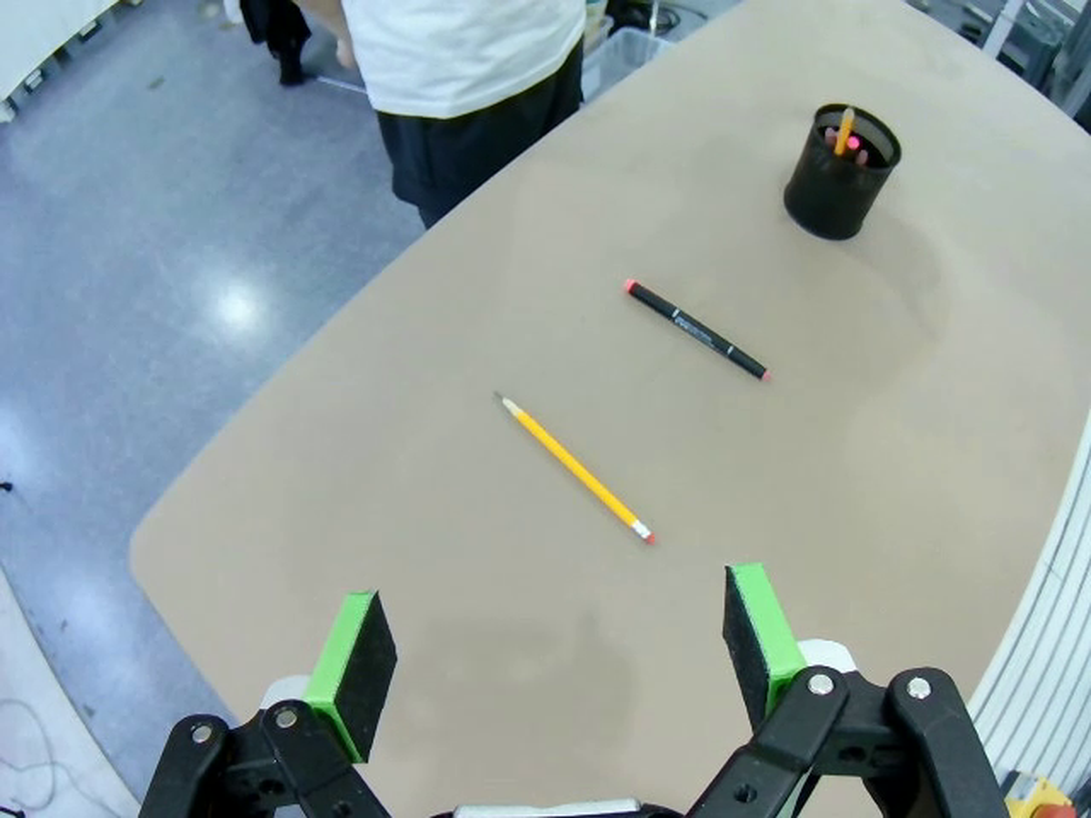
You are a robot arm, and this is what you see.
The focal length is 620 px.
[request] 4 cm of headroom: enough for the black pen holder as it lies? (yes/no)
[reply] no
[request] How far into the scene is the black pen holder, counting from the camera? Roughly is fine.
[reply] 47 cm
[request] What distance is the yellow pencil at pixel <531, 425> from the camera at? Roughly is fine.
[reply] 46 cm
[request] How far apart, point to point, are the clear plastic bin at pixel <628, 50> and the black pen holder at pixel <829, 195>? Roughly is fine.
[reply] 162 cm
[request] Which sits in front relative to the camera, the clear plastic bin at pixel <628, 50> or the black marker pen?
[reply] the black marker pen
